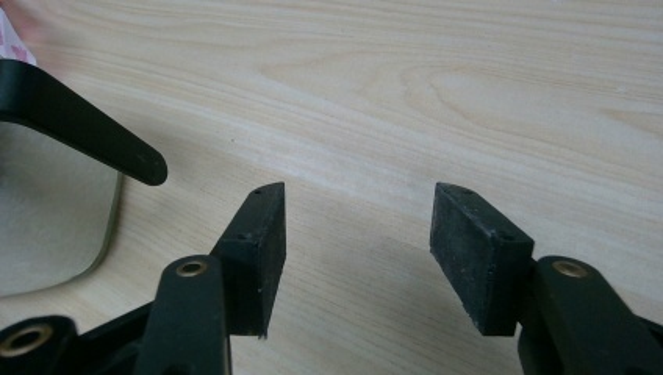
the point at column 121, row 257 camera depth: 0.146 metres
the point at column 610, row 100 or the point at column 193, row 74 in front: The point at column 610, row 100
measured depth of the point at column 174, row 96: 0.187 metres
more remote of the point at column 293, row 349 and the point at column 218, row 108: The point at column 218, row 108
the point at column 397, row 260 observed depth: 0.123 metres
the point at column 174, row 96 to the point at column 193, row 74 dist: 0.017 metres
